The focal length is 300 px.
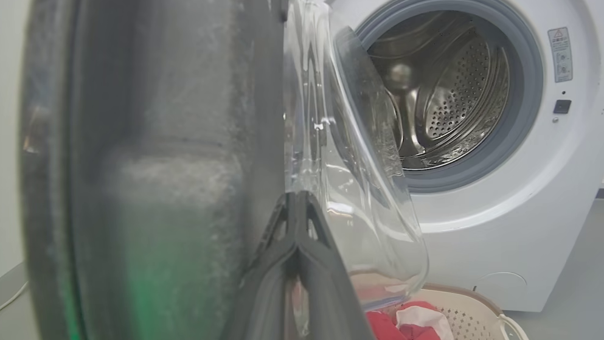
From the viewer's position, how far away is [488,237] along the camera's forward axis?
1.839 ft

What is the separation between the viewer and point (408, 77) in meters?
0.84

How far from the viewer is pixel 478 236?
1.849 feet

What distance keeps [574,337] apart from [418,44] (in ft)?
2.55

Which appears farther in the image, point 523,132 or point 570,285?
point 570,285

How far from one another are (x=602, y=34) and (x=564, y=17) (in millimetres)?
56

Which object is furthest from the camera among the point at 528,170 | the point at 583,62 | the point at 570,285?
the point at 570,285

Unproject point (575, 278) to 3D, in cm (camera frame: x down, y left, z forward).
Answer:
(28.7, -72.5, 73.1)

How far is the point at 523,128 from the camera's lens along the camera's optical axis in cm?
48.6

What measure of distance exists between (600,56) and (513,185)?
0.23 meters

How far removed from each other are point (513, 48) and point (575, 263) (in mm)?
707

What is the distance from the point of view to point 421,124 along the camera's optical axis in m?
0.88

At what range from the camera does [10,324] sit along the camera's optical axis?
0.71 meters

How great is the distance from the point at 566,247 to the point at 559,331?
0.22m

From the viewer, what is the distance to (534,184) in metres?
0.51

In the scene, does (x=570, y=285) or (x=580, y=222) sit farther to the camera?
(x=570, y=285)

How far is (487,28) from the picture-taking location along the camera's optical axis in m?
0.45

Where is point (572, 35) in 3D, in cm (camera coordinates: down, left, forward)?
(-20.1, -40.2, 41.7)

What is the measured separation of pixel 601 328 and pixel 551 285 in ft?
0.60

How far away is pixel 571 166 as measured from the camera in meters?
0.48

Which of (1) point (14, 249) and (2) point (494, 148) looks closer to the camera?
(2) point (494, 148)

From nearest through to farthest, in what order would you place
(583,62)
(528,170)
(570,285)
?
(583,62)
(528,170)
(570,285)

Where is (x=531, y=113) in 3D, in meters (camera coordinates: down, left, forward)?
(-0.094, -0.378, 0.473)
